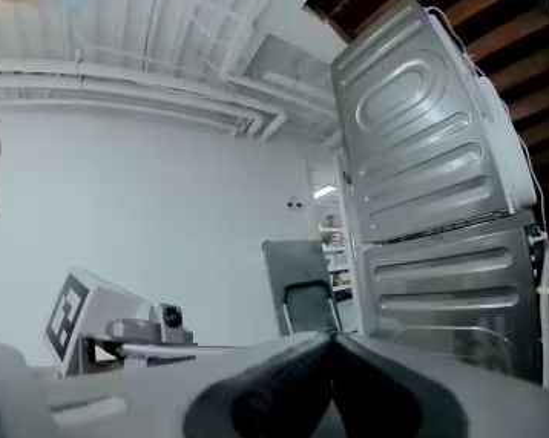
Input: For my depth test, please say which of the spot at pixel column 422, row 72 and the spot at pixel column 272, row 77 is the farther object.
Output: The spot at pixel column 272, row 77 is the farther one.
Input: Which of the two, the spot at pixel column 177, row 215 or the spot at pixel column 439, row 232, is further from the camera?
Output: The spot at pixel column 177, row 215.
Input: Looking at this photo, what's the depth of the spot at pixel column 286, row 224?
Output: 7.8 ft, roughly.
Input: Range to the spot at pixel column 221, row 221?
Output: Somewhere near 6.9 ft.
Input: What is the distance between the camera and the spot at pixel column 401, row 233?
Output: Estimated at 2.0 ft.
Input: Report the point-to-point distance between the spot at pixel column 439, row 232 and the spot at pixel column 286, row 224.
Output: Roughly 6.2 ft in a straight line.
